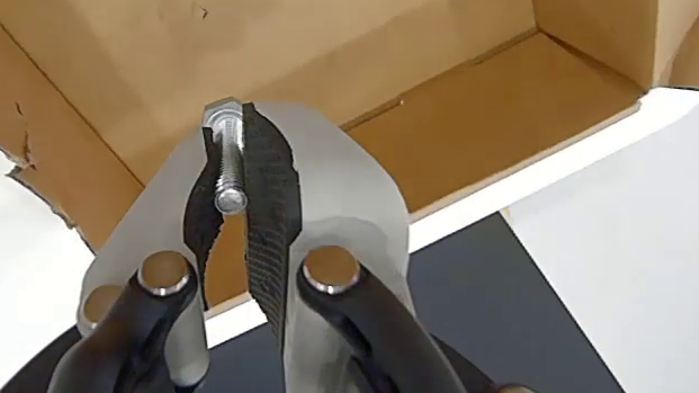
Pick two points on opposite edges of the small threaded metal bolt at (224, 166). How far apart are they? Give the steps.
Real span ≈ 2.7 cm
Edge pixels: (222, 101), (227, 214)
Span in pixels = √((227 - 222)² + (214 - 101)²) = 113 px
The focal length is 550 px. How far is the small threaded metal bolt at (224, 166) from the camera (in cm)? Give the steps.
Depth = focal length × real span / span in pixels = 550 × 2.7 / 113 = 13.1 cm
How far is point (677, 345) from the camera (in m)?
2.224
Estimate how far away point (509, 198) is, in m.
0.323
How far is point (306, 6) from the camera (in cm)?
22.5
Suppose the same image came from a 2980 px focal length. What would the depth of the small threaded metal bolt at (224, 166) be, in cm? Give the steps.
Depth = focal length × real span / span in pixels = 2980 × 2.7 / 113 = 71.2 cm
